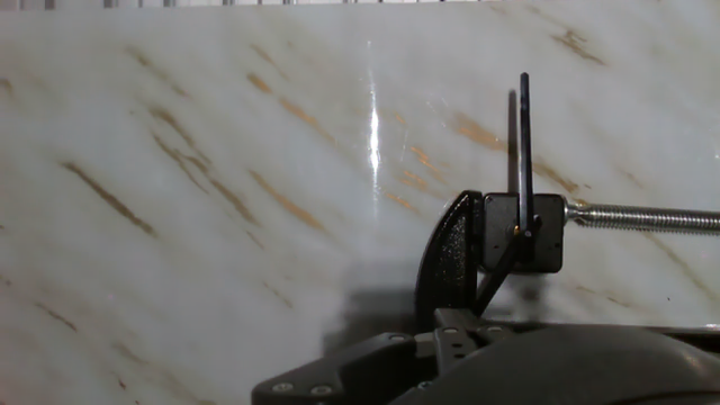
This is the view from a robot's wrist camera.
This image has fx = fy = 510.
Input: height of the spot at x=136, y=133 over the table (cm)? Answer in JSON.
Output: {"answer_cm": 0.0}
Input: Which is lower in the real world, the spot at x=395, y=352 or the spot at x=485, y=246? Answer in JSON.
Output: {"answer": "spot at x=485, y=246"}
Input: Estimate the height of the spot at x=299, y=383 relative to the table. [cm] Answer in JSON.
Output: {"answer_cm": 27.1}
